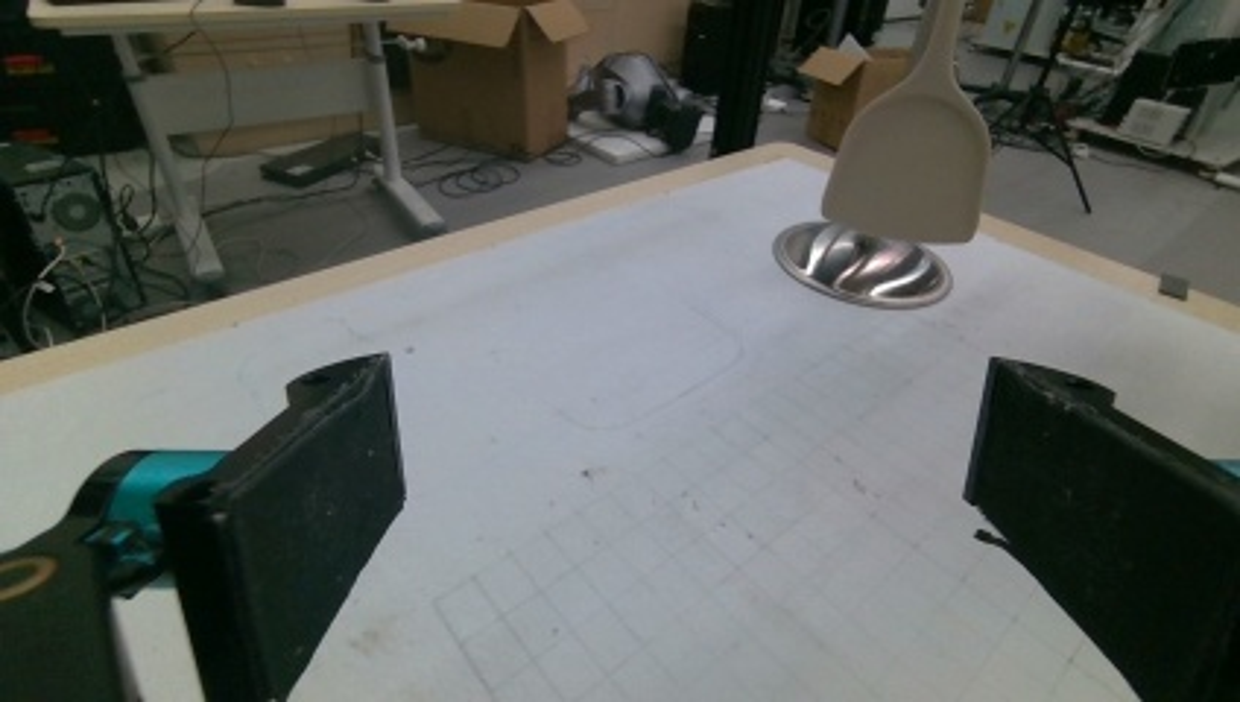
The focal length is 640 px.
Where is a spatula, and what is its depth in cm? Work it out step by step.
Position in the image: (905, 182)
Endpoints: (864, 110), (986, 129)
Size in the image = sqrt((986 - 864)^2 + (129 - 110)^2) = 123 px
Physical size ≈ 8.1 cm
Depth = focal length * physical size / size in the image = 640 * 8.1 / 123 = 42.1 cm
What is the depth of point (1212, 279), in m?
1.928
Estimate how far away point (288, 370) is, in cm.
38.7
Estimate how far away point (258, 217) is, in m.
1.940
